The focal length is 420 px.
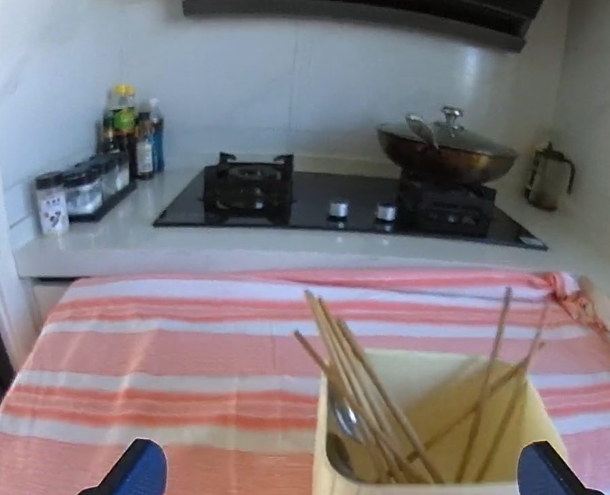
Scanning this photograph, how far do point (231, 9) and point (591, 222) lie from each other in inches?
41.80

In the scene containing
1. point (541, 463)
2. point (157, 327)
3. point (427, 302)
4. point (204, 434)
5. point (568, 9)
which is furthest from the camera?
point (568, 9)

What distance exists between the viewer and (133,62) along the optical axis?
3.410 ft

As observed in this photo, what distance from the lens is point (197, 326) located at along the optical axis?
1.762 feet

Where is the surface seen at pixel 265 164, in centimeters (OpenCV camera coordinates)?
(-9.3, -19.7, 97.6)

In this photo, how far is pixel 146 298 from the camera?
587 mm

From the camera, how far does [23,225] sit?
0.65 metres

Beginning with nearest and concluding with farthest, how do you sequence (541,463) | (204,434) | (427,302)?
(541,463) < (204,434) < (427,302)

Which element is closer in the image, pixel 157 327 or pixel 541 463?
pixel 541 463

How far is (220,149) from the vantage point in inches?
45.55

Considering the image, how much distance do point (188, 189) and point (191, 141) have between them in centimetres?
28.0

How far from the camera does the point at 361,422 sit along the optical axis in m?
0.28

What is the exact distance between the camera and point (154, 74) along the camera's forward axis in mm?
1060

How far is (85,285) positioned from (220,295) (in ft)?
0.76

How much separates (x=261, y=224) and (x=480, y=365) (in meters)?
0.50

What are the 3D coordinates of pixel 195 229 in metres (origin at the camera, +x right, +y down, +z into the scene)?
(-0.189, -0.036, 0.714)

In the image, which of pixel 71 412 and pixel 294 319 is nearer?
pixel 71 412

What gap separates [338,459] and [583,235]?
0.94 metres

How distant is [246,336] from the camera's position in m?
0.52

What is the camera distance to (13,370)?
63.6cm

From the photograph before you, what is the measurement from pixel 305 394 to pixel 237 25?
0.99 m

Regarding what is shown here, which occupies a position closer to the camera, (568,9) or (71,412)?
(71,412)

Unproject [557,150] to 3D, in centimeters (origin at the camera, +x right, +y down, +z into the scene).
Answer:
(73.8, -32.3, 108.4)
